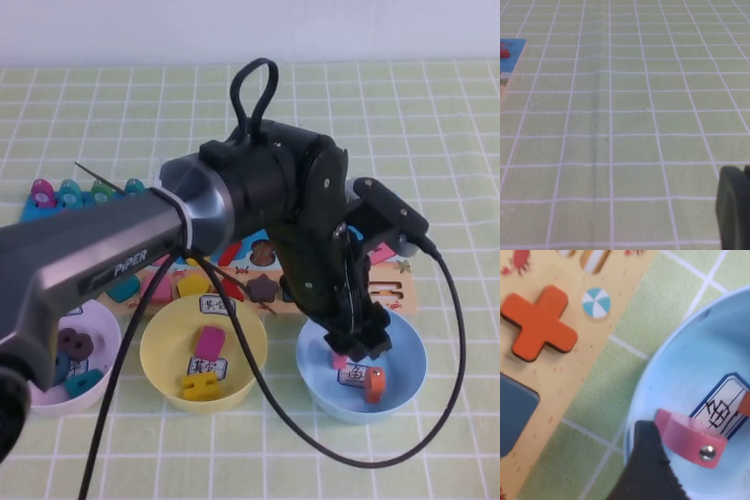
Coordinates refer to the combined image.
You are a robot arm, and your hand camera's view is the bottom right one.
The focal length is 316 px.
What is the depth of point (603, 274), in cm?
16.2
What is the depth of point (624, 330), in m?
0.17
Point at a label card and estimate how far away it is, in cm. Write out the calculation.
Pixel: (721, 408)
Opposite edges: (710, 392), (744, 421)
Size in pixels = √((744 − 710)² + (421 − 392)²) = 45 px
True size ≈ 2.6 cm
Depth = focal length × true size / size in pixels = 316 × 2.6 / 45 = 18.3 cm
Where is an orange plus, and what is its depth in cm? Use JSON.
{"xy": [538, 322], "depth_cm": 15.5}
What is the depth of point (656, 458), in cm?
8.3
